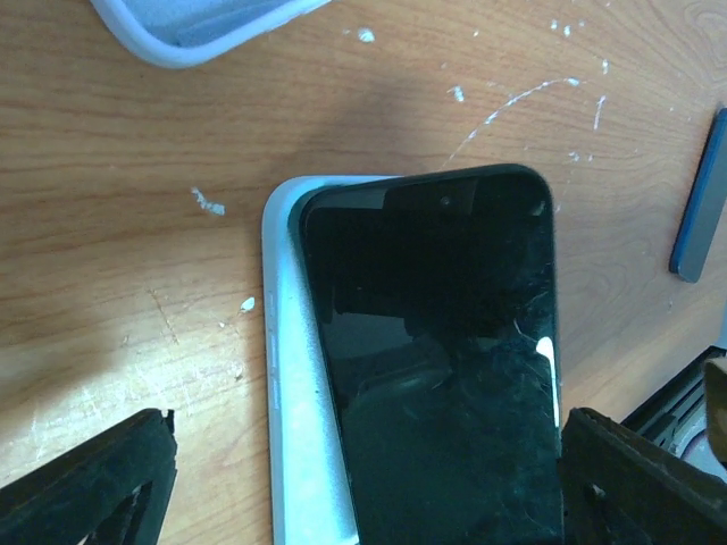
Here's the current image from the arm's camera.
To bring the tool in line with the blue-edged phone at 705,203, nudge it right.
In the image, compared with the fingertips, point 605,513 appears lower.
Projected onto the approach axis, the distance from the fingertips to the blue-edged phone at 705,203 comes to 30 cm.
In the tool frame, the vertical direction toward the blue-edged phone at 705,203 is down.
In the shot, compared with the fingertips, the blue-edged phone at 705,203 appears higher.
